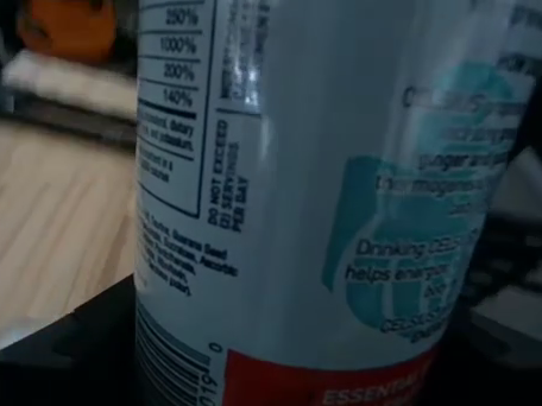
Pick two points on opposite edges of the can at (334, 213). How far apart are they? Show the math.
True span ≈ 5.8 cm
Opposite edges: (136, 213), (484, 213)
Span in pixels = 484 - 136 = 348 px
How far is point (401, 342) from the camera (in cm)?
6.1
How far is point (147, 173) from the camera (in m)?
0.067
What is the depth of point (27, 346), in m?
0.061
